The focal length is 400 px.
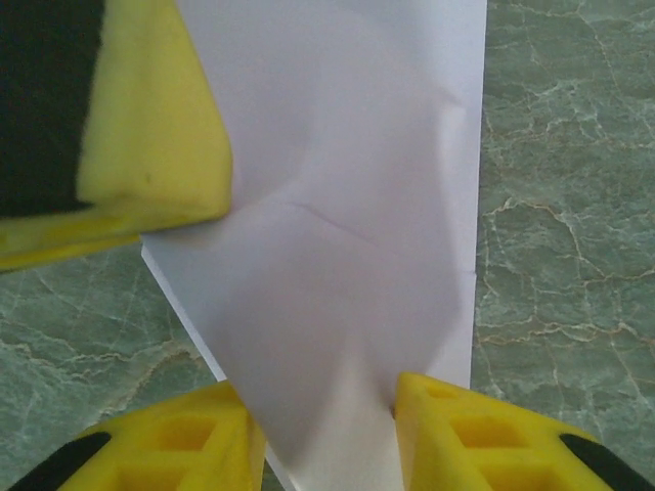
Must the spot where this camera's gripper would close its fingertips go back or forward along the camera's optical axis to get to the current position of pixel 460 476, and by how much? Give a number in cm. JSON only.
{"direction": "back", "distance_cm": 3.9}

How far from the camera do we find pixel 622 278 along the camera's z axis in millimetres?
110

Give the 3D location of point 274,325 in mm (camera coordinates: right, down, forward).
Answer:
(-14, 21, 101)

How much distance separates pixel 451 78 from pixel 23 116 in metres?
0.124

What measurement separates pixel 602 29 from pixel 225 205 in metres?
0.146

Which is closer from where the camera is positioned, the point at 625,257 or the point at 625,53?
the point at 625,257

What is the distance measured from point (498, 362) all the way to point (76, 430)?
0.378 ft

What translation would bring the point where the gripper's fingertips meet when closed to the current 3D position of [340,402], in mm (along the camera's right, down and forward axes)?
(2, 4, 5)

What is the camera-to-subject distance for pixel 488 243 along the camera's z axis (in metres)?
0.116

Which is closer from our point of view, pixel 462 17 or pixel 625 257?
pixel 625 257

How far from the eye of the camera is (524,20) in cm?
14.1

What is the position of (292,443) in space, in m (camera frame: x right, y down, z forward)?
(-0.009, 0.047, 0.094)

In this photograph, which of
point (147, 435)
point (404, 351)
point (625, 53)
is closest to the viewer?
point (147, 435)

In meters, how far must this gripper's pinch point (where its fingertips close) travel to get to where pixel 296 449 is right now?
0.016

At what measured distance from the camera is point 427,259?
0.113 m

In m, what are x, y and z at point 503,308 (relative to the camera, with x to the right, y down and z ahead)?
(0.047, 0.018, 0.110)

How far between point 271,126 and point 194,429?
0.300ft

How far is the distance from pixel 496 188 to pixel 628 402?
65 mm

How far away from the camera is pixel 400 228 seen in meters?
0.115

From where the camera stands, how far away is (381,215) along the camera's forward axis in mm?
116

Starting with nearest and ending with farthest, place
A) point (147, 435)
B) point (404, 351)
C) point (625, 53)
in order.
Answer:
point (147, 435) < point (404, 351) < point (625, 53)

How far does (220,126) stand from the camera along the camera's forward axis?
2.87 inches

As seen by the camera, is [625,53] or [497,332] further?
[625,53]

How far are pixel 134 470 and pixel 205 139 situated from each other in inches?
2.03

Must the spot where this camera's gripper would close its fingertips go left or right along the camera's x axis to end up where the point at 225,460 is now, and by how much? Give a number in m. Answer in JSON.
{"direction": "left", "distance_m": 0.016}

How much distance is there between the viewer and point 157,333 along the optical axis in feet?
0.375

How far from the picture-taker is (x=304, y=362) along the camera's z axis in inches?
3.90
